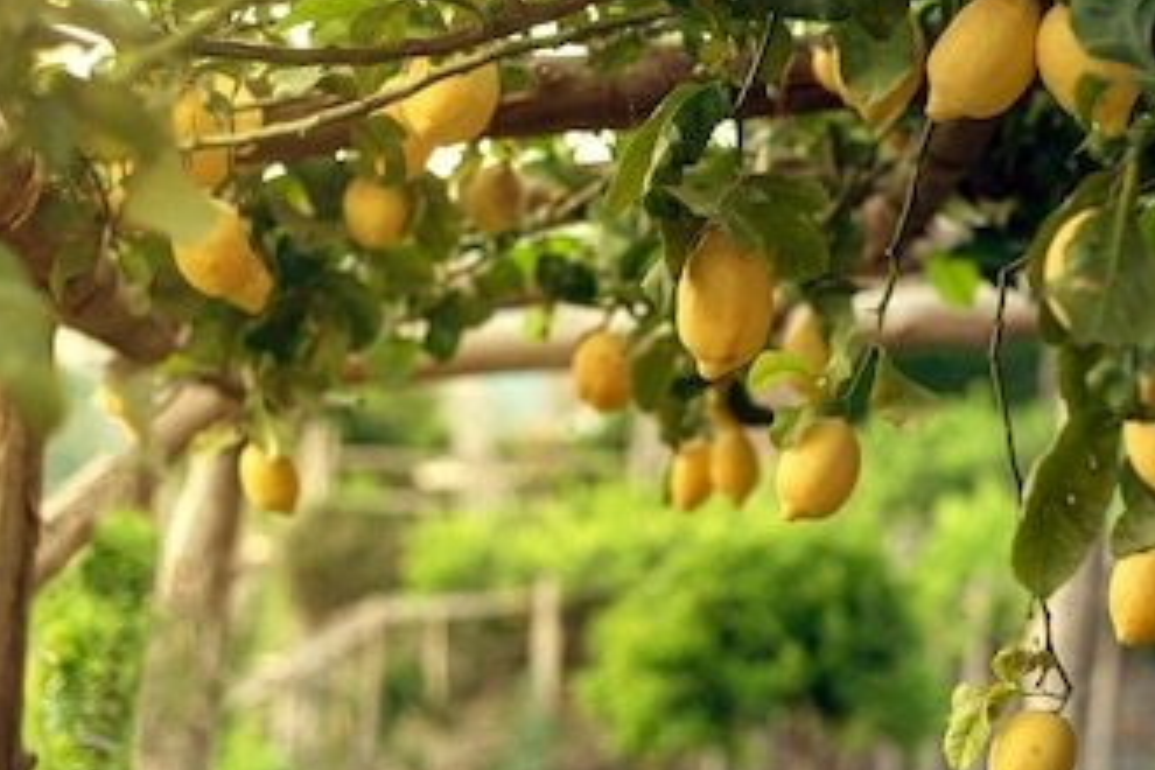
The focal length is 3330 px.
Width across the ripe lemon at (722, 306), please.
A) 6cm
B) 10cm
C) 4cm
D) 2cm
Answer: A)
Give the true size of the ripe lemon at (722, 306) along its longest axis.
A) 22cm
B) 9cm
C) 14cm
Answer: B)
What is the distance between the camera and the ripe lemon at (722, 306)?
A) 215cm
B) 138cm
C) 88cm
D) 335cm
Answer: A)
